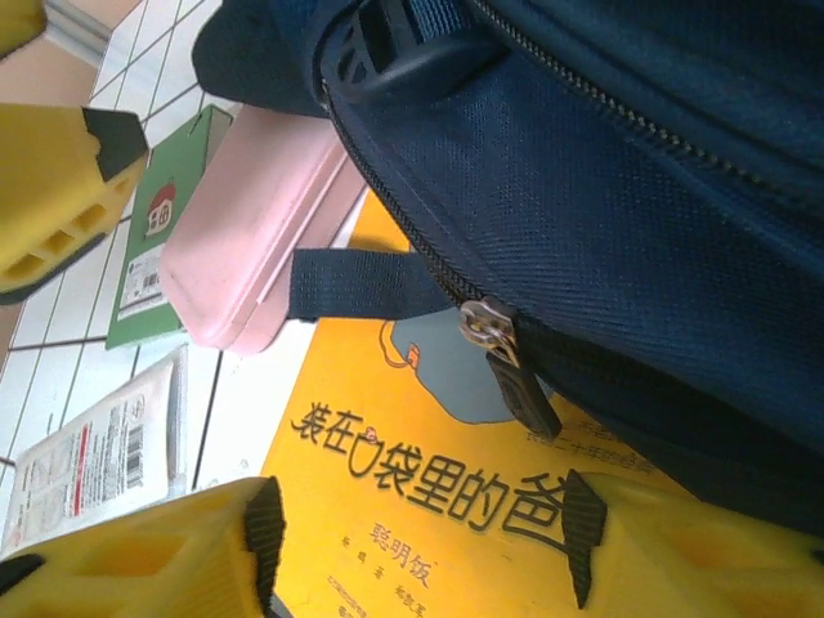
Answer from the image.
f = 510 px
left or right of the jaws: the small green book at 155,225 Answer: left
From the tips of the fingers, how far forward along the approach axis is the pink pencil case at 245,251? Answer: 14.2 cm
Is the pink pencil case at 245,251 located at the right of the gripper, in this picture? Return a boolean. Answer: false
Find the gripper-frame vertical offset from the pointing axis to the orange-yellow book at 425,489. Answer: 3.7 cm down
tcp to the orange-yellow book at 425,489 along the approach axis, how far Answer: 3.9 cm
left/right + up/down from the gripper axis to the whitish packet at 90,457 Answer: 19.7 cm left; 14.1 cm down
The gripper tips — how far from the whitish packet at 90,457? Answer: 29.3 cm
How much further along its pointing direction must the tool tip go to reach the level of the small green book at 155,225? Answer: 24.4 cm
